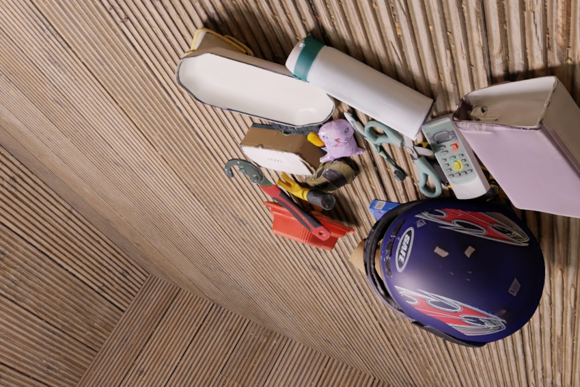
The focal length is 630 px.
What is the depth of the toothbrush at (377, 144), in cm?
111.1
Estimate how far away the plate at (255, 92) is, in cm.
103.7
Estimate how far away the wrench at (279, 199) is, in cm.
133.0
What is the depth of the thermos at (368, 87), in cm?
92.9
